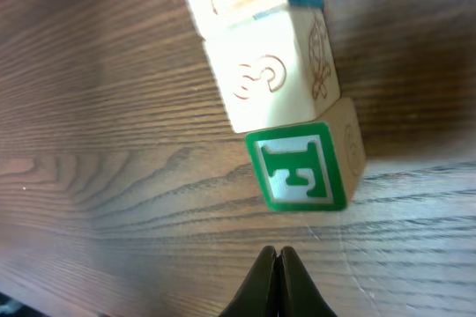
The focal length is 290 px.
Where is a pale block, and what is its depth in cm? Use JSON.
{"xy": [271, 56], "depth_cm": 8.0}
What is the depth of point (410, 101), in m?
0.097
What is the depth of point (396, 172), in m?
0.109
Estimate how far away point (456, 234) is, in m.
0.109
